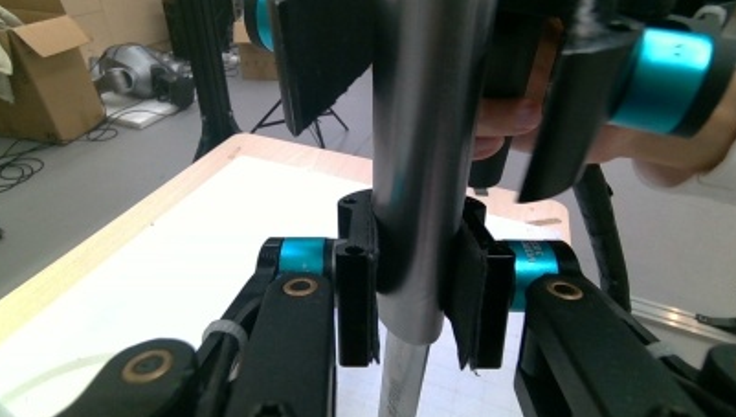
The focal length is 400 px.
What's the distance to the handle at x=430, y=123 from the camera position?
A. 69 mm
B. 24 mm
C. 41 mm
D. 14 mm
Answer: A
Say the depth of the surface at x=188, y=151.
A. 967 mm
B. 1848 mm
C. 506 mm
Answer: B
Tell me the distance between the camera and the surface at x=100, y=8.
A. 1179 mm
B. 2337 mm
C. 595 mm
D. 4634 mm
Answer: B
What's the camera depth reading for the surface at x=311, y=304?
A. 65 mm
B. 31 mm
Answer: A
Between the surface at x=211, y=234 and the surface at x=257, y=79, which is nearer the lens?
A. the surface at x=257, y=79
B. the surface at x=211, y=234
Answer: B
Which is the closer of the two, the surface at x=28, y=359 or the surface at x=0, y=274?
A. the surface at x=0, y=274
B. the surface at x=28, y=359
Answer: B
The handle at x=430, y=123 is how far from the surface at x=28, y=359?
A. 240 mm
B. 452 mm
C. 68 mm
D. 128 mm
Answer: B
